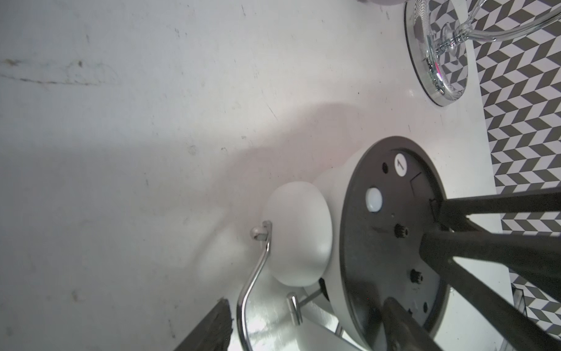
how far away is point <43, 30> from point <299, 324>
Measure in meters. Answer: 0.179
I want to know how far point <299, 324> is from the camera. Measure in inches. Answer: 4.8
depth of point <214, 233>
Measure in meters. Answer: 0.113
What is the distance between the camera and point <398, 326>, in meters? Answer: 0.070
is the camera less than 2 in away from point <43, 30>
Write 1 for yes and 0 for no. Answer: 0
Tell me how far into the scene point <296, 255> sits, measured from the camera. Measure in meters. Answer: 0.089
